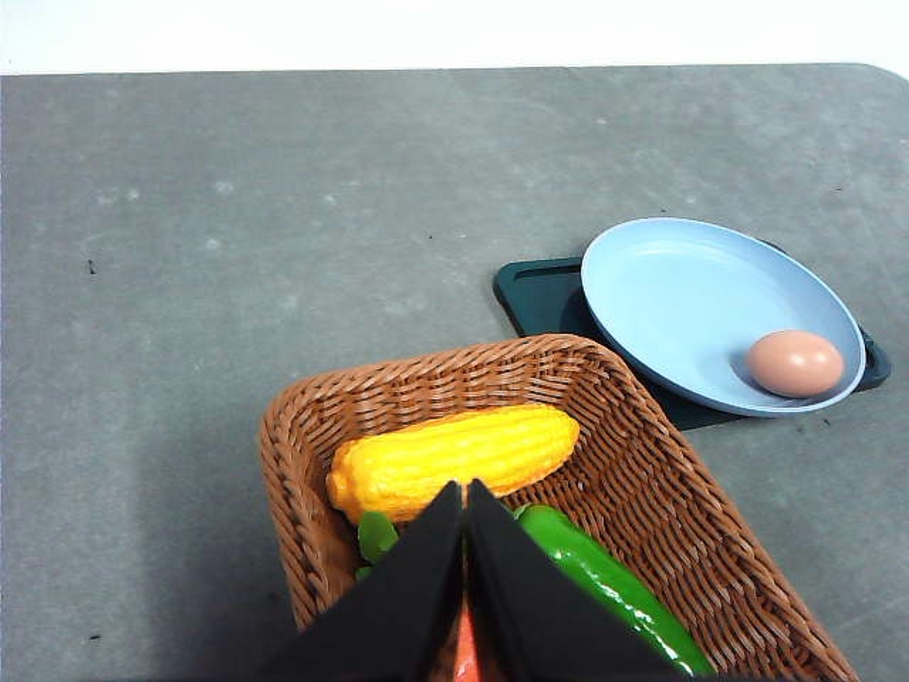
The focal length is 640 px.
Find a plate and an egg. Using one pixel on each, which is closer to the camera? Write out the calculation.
Plate: pixel (683, 291), depth ≈ 50.9 cm
Egg: pixel (793, 363), depth ≈ 41.9 cm
Comparison: 41.9 < 50.9
Answer: egg
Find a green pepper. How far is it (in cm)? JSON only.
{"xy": [575, 553], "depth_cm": 29.4}
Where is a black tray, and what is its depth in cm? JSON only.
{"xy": [541, 294], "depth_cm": 48.5}
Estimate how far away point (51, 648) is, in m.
0.274
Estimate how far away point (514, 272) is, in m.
0.490
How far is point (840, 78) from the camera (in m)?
0.935
